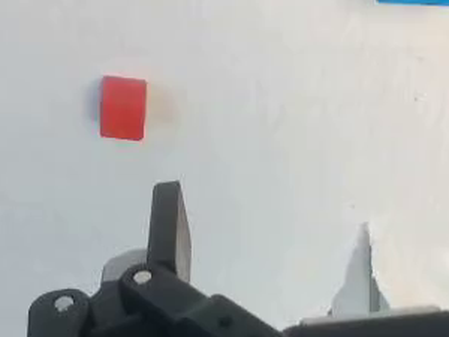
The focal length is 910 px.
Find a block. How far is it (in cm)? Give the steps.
Pixel: (123, 95)
Edge pixels: (121, 138), (124, 78)
Size in pixels = √((124 − 121)² + (138 − 78)²) = 60 px
True size ≈ 3.9 cm
Depth = focal length × true size / size in pixels = 910 × 3.9 / 60 = 59.1 cm
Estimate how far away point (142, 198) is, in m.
0.68
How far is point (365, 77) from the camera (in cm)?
60.3
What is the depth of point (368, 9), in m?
0.57
